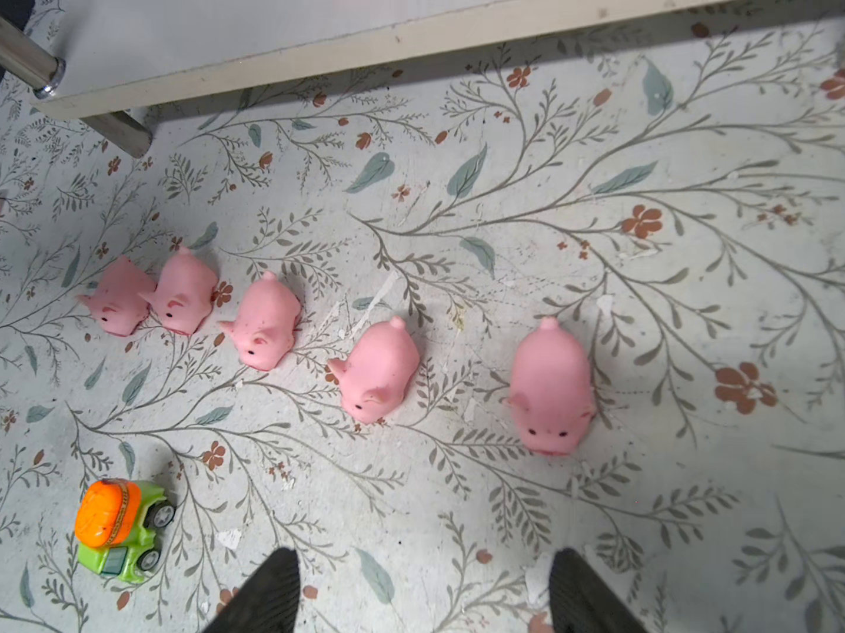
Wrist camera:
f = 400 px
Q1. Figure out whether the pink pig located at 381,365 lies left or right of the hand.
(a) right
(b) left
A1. (b)

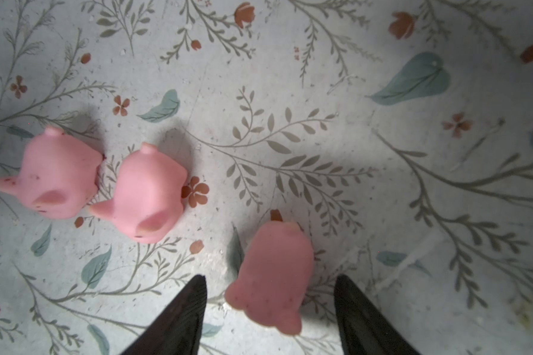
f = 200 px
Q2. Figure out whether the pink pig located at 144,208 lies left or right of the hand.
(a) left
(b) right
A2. (a)

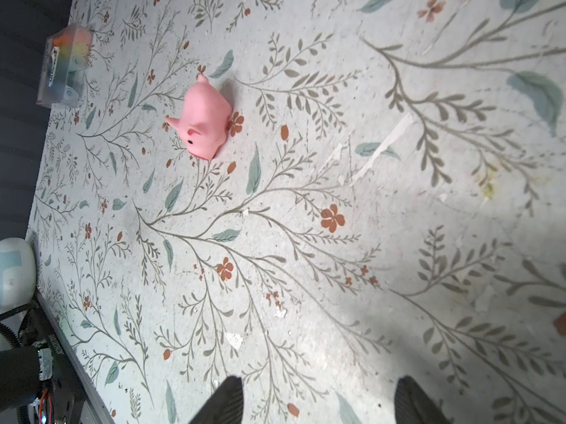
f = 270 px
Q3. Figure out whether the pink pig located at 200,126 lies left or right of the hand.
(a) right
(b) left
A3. (b)

